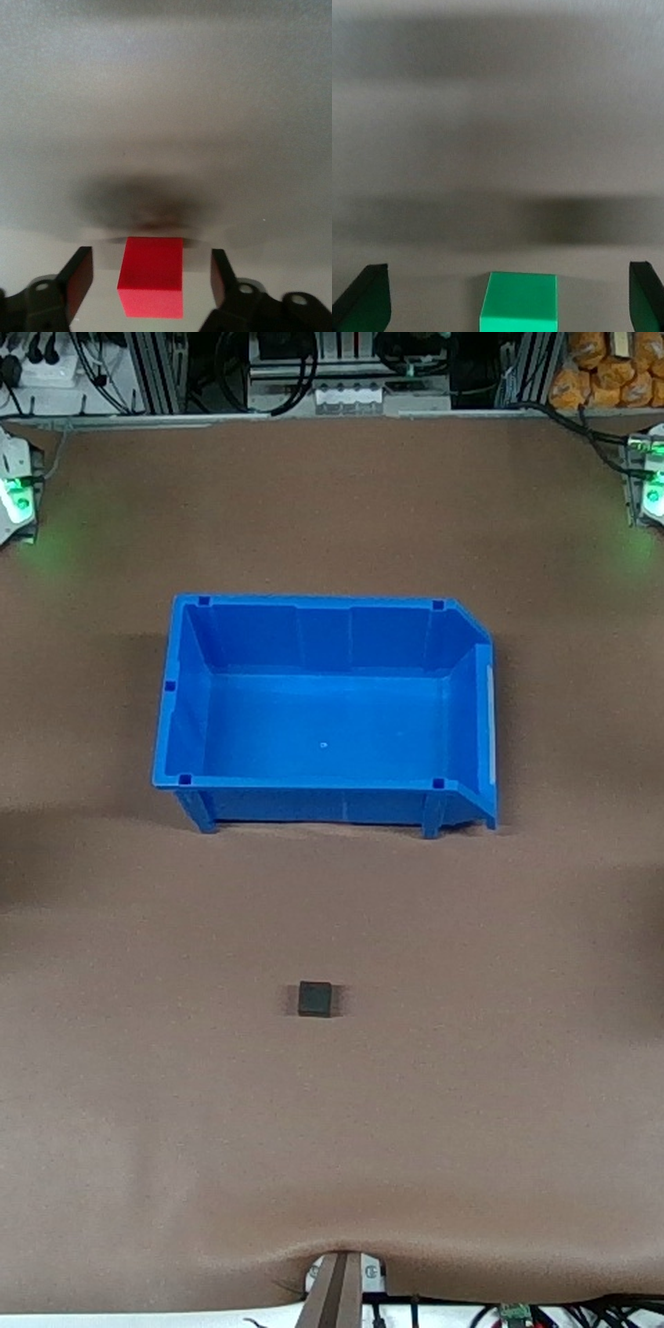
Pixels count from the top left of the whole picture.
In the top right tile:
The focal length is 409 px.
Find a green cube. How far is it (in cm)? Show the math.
Pixel: (521, 309)
Edge pixels: (479, 322), (558, 322)
Apparent size = 558 - 479 = 79 px
Actual size: about 3.5 cm
Depth = focal length * actual size / apparent size = 409 * 3.5 / 79 = 18.1 cm
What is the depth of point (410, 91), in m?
0.186
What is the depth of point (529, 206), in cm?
19.9
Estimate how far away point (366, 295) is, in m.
0.129
